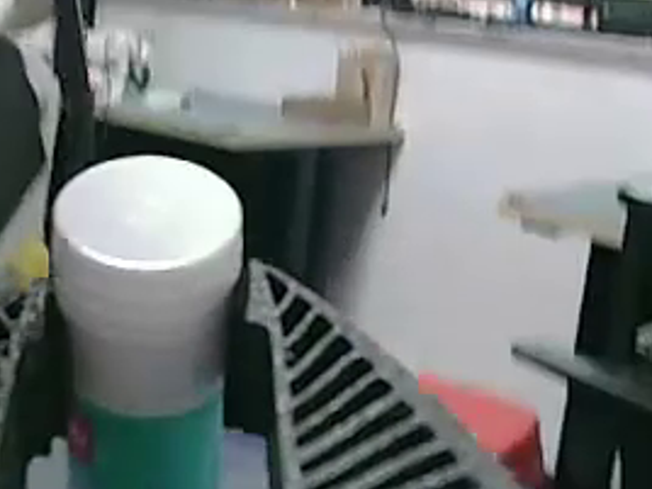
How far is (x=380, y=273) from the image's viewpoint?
8.539 ft

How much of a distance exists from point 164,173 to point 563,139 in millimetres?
2225

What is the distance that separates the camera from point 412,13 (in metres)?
2.510

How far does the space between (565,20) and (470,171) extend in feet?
1.228

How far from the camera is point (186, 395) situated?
5.15 inches

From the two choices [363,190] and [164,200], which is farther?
[363,190]

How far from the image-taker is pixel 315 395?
0.109m

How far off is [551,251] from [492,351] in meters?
0.263

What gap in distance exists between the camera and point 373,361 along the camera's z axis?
0.373 ft

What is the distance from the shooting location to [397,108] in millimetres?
2537

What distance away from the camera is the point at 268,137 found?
2.185 metres

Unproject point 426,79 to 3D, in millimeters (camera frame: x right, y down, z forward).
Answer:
(228, -371, 2483)

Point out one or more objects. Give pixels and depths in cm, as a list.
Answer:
- glue stick (147, 244): 12.2 cm

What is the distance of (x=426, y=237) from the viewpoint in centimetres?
251.3

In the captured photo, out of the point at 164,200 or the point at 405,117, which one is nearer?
the point at 164,200

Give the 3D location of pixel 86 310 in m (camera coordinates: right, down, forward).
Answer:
(-0.027, 0.007, 0.123)

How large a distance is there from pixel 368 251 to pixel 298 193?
0.256m
